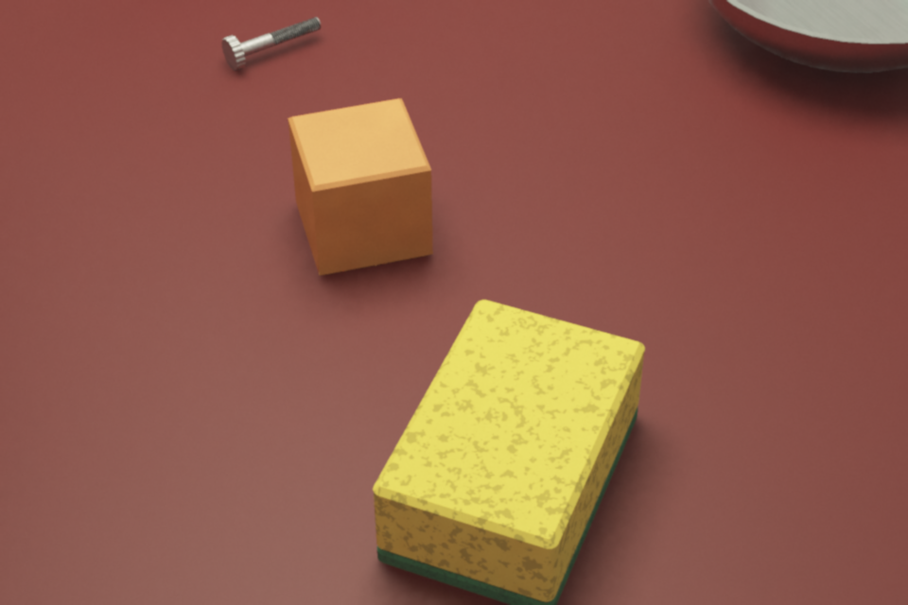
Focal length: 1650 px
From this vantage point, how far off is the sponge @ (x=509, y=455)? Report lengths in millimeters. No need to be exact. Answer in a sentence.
The distance from the camera to the sponge @ (x=509, y=455) is 500 mm.

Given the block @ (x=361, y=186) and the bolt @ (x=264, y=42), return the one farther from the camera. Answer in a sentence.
Seen from the camera, of the block @ (x=361, y=186) and the bolt @ (x=264, y=42) the further one is the bolt.

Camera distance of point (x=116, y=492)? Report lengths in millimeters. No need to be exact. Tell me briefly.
The z-distance from the camera to point (x=116, y=492) is 536 mm.

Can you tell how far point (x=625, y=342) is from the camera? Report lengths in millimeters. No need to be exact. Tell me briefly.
The camera sees point (x=625, y=342) at a depth of 533 mm.

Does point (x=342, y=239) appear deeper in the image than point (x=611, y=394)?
yes

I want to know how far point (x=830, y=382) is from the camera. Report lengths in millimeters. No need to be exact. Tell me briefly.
The distance between the lens and point (x=830, y=382) is 569 mm.

